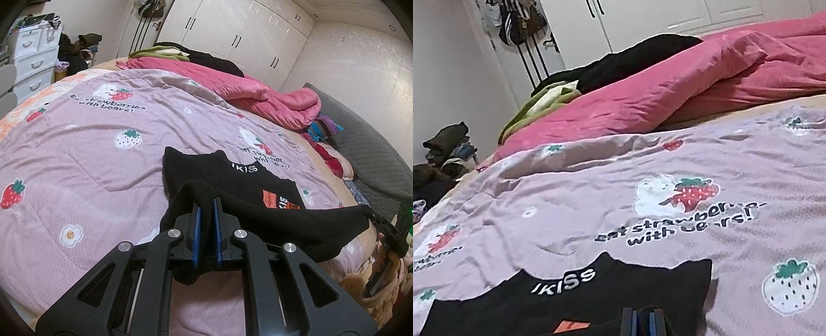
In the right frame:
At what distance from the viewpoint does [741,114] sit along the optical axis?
0.915 metres

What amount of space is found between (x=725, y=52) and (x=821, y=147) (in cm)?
51.0

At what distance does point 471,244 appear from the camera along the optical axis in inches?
25.99

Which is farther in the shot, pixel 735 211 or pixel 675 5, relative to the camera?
pixel 675 5

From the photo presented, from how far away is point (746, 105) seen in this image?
0.960 metres

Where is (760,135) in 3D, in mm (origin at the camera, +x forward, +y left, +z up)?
(672, -279, 73)

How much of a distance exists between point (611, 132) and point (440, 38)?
273.7 cm

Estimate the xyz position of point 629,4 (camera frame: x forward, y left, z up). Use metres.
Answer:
(2.515, -0.059, 1.258)

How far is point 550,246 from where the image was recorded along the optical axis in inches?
21.94

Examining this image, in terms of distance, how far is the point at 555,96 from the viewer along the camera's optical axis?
1.356 meters

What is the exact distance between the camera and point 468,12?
323.2cm

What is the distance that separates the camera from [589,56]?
8.965 ft

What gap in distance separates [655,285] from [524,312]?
0.562 ft

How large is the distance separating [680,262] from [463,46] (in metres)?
3.411

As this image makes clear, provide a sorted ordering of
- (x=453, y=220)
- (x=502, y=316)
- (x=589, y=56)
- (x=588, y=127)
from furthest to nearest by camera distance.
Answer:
1. (x=589, y=56)
2. (x=588, y=127)
3. (x=453, y=220)
4. (x=502, y=316)

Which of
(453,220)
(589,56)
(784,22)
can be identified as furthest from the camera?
(589,56)

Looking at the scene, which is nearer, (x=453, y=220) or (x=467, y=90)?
(x=453, y=220)

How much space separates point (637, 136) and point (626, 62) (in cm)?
39.5

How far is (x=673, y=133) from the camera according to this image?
2.896 feet

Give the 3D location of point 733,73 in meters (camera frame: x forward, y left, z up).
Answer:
(0.983, -0.326, 0.289)

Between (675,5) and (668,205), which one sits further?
(675,5)

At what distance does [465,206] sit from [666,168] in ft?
1.737

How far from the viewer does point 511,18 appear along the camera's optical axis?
10.143ft
